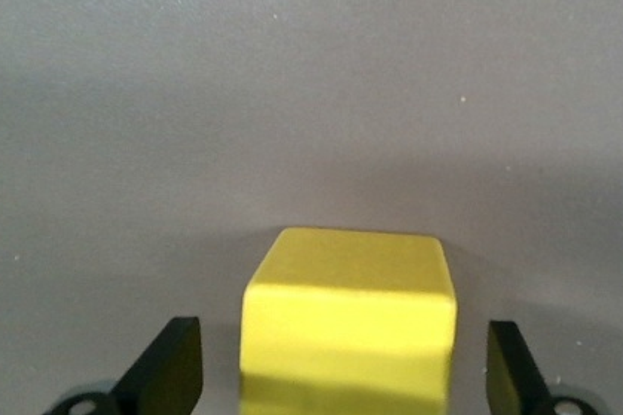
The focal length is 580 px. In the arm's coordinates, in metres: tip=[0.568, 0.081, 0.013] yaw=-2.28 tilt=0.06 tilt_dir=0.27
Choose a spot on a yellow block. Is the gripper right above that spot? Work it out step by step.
Yellow block: pixel (345, 369)
Where the gripper would land: (349, 342)
Offset right in the image: about 0.001 m
Offset up in the image: about 0.005 m, after correcting for the viewing angle (in raw pixels, the point is below the landing spot)
Image right, in the arm's axes = (cos(yaw), sin(yaw)) = (cos(-2.28), sin(-2.28)) = (-0.651, -0.759)
Image up, in the arm's axes = (-sin(yaw), cos(yaw)) = (0.759, -0.651)
Move = offset right * image right + offset up * image up = 0.001 * (-0.651, -0.759) + 0.005 * (0.759, -0.651) = (0.003, -0.004) m
Goal = tip + move = (0.568, 0.081) + (0.003, -0.004) = (0.571, 0.077) m
Length of the move = sqrt(0.003^2 + (-0.004)^2) = 0.005 m
Lined up (within 0.02 m)? 0.005 < 0.02, so yes
